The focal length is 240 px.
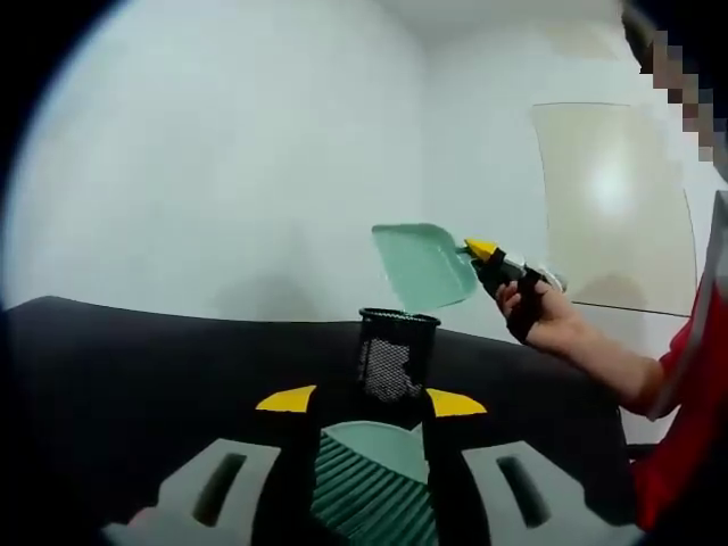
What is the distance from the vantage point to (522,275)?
297 mm

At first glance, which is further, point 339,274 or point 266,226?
point 339,274

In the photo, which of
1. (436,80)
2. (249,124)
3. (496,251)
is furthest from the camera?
(436,80)

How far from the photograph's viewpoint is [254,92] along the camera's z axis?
1.428 feet

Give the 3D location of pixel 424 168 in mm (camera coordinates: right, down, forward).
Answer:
(235, -473, 933)

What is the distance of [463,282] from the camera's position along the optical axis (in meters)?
0.327

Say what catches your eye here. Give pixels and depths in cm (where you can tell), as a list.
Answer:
- dustpan [423, 266]: 32.4 cm
- red sleeve [683, 398]
- dark counter [137, 375]
- broom [375, 484]: 10.7 cm
- black mesh cup [397, 353]

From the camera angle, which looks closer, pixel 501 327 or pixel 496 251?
pixel 496 251

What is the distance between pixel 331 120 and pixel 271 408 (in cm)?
76.9

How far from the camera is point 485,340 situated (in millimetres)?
649

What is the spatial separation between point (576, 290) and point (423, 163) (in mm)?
780

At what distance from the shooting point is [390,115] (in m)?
0.785

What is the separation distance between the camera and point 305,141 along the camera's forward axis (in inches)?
22.53

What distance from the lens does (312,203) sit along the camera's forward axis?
2.023 ft

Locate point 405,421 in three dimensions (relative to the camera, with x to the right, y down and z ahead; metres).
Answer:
(0.033, 0.132, 0.195)

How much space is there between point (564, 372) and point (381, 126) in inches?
36.50

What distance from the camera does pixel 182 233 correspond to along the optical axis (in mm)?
394

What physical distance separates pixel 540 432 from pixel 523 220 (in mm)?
674
